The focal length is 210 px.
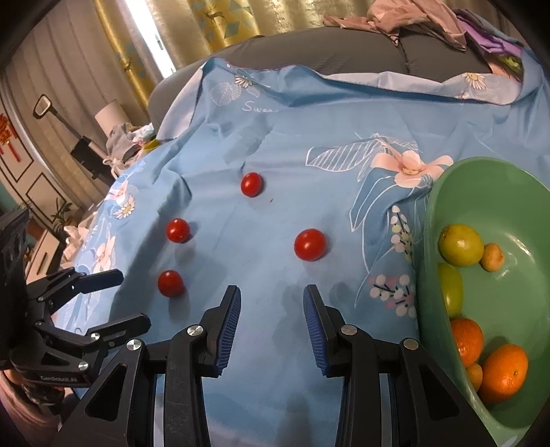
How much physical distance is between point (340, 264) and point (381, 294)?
5.2 cm

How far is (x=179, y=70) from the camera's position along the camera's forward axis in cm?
48.5

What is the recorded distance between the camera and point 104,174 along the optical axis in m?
1.008

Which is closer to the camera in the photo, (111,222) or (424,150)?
(424,150)

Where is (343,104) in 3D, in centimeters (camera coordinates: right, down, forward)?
(14.8, -27.9, 37.1)

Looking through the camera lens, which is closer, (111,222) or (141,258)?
(141,258)

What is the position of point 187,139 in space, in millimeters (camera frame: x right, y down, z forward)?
(-208, -233, 444)

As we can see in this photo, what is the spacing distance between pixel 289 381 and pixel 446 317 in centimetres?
11.3

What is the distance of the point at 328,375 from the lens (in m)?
0.066

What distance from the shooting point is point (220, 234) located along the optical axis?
9.51 inches

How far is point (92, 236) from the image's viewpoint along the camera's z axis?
34.7 cm

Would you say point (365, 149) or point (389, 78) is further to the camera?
point (389, 78)

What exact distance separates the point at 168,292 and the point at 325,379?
0.166 meters

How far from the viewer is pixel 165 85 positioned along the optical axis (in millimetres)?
478

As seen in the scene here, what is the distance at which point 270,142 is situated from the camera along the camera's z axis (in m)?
0.314

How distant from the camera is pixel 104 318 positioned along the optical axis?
0.207m

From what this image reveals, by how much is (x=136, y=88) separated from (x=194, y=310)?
123.5 centimetres

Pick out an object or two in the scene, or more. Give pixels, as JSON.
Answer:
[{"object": "grey sofa", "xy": [309, 47]}, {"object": "green bowl", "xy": [508, 192]}]
